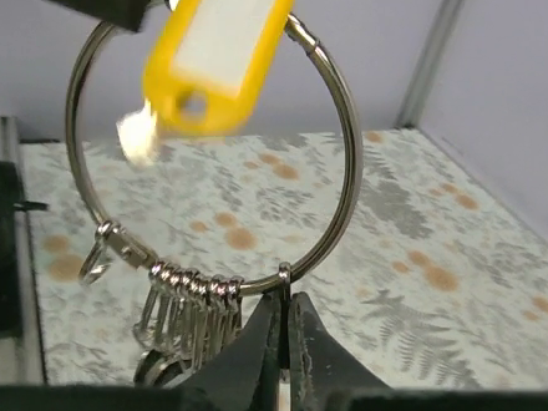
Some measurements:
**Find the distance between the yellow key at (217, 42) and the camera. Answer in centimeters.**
around 10.7 centimeters

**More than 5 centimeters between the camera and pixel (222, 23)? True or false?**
true

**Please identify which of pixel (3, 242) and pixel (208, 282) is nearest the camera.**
pixel (208, 282)

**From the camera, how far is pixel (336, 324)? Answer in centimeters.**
around 52.7 centimeters

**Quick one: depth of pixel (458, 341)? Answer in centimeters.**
around 54.0 centimeters

